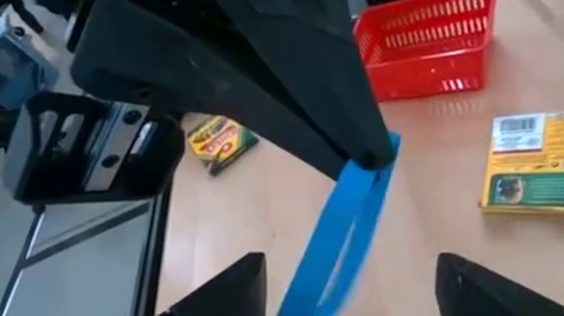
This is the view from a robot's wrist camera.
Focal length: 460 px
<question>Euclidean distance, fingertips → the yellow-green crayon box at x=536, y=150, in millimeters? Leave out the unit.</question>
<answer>313</answer>
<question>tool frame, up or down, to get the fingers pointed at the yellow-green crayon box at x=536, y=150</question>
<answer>down</answer>
